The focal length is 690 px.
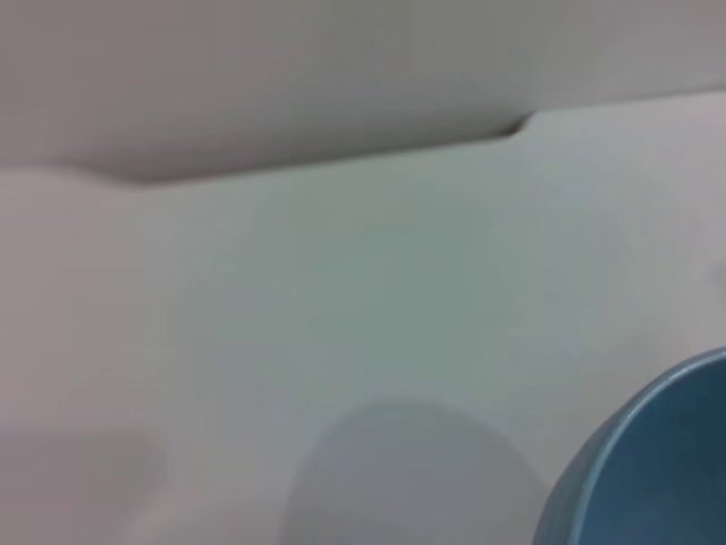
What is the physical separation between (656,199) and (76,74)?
0.426m

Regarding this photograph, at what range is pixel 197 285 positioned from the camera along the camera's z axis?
1.122 feet

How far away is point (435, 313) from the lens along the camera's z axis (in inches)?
15.17

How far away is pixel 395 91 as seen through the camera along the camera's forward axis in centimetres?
44.8

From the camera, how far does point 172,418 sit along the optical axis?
297 millimetres

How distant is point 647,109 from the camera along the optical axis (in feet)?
2.074

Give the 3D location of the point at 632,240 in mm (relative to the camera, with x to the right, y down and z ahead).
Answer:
(199, -25, 500)

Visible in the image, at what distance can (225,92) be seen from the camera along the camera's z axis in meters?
0.387

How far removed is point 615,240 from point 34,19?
0.384 meters

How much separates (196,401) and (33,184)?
147 millimetres

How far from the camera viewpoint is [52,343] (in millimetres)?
301

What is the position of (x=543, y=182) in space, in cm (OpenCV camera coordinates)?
(13.8, -6.8, 50.7)

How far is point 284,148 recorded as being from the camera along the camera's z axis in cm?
44.6

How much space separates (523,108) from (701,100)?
0.808 ft

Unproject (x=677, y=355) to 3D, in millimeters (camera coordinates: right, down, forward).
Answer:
(202, 51, 438)

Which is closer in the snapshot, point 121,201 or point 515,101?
point 121,201

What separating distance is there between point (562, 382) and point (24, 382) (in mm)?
271

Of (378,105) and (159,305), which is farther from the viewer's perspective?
(378,105)

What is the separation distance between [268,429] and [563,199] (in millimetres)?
298

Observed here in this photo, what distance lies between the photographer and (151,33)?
341 mm
